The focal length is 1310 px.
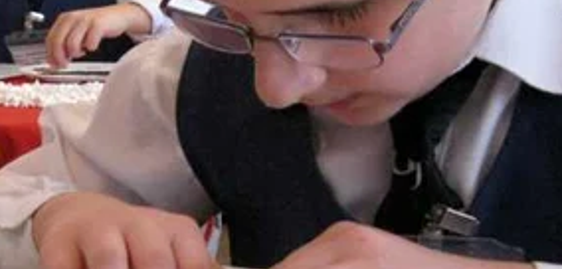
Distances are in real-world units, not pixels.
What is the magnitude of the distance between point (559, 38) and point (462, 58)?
0.20ft

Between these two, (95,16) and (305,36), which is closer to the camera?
(305,36)

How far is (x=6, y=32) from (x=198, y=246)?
163 cm

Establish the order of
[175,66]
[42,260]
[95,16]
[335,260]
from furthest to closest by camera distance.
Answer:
[95,16]
[175,66]
[42,260]
[335,260]

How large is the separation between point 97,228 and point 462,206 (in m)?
0.21

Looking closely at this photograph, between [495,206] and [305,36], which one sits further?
[495,206]

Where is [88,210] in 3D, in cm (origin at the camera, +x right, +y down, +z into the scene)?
(-11, 4, 74)

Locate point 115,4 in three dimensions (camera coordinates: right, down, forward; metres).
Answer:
(-0.26, -0.21, 2.08)

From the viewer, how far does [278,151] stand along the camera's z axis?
2.70 feet

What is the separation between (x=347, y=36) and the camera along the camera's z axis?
64 cm

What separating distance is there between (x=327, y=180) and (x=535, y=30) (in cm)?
17

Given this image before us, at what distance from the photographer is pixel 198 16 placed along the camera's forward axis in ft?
2.28

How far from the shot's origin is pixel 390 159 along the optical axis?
0.80m

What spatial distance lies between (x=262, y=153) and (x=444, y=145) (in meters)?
0.12

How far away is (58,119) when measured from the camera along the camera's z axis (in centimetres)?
94

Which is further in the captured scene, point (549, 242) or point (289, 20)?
point (549, 242)

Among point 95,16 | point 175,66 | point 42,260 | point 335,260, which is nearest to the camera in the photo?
point 335,260

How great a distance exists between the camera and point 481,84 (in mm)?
754

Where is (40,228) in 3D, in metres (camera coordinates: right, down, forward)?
(-0.14, 0.06, 0.77)

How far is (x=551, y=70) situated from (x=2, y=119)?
2.70ft

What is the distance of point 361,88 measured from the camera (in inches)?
26.9

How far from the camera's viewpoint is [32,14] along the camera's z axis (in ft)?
7.16

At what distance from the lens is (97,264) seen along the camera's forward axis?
670mm
